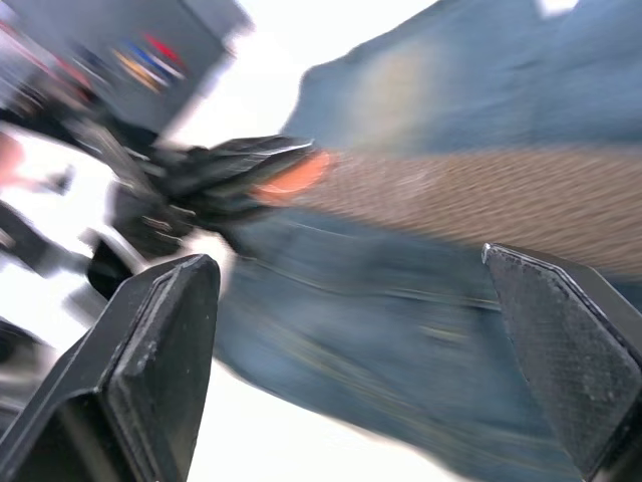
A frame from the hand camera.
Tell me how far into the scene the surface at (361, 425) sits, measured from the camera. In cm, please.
Roughly 18.9 centimeters.
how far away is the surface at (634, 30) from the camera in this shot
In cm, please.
The depth is 19.9 centimeters.
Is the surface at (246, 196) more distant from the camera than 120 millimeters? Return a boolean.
true
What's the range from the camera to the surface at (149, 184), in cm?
Depth: 18.6 centimeters.
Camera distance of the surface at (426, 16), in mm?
Maybe 375 millimeters.
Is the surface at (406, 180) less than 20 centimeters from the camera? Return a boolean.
false
